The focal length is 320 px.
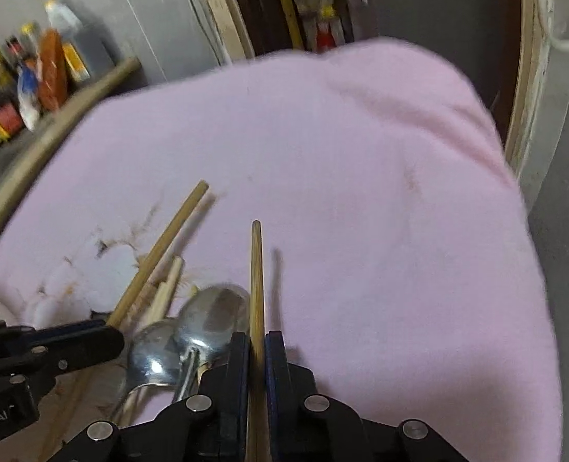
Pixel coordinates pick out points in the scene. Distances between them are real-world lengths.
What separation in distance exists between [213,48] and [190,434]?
2.409ft

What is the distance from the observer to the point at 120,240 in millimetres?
203

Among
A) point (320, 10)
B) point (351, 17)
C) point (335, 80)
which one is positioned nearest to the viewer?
point (335, 80)

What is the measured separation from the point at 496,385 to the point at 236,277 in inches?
5.47

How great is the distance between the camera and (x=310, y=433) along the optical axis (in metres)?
0.07

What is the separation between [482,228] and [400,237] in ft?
0.16

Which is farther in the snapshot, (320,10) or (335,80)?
(320,10)

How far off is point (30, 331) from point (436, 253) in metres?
0.21

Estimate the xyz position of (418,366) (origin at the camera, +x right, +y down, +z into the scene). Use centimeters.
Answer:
(5.7, 5.4, 11.4)

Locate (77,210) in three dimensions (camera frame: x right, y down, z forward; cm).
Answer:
(-18.5, -2.3, 24.4)

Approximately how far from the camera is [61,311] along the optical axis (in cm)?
17.3

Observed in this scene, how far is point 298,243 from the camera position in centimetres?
17.0

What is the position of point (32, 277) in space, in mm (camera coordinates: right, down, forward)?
(-214, 35, 207)

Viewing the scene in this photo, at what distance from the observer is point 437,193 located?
0.17 meters

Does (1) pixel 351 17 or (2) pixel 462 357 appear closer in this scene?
(2) pixel 462 357

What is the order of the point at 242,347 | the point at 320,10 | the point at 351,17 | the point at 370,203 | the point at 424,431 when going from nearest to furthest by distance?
the point at 424,431
the point at 242,347
the point at 370,203
the point at 351,17
the point at 320,10

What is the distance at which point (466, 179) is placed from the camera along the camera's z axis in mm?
168

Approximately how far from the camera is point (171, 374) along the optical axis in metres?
0.13

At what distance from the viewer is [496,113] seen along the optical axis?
779 millimetres

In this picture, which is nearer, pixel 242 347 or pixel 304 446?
pixel 304 446

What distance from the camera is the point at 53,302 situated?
0.592 ft

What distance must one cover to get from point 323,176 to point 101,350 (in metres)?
0.16

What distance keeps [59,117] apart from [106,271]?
529mm
